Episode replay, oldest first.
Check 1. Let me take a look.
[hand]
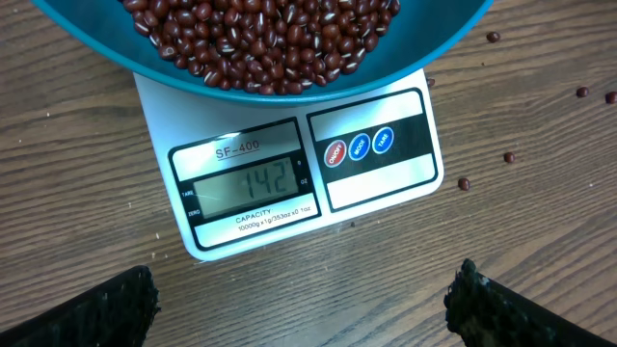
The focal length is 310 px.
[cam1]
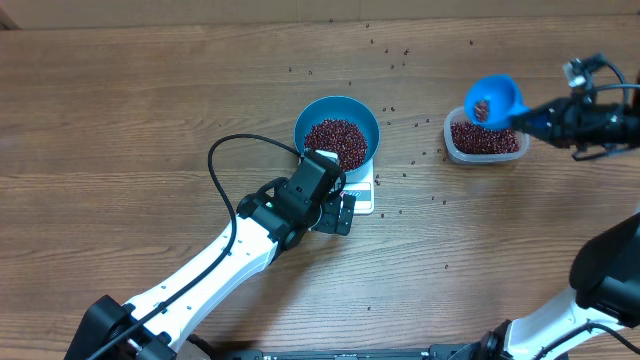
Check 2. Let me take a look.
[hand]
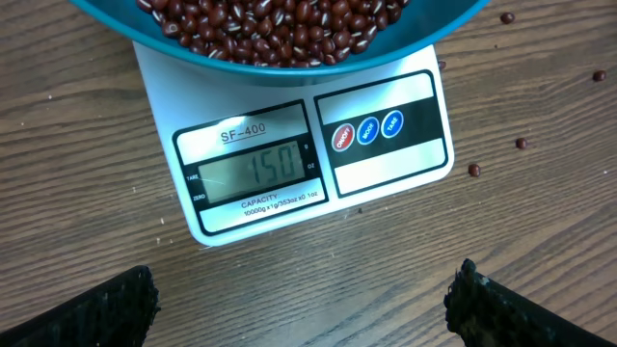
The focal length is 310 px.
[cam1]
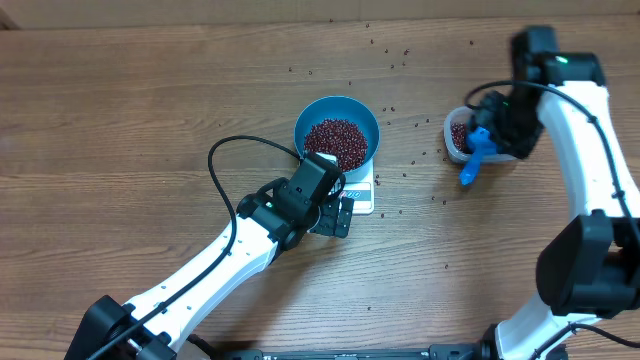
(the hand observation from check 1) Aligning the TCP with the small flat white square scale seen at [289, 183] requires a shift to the left.
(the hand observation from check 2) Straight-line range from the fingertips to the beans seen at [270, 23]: 0.101 m.
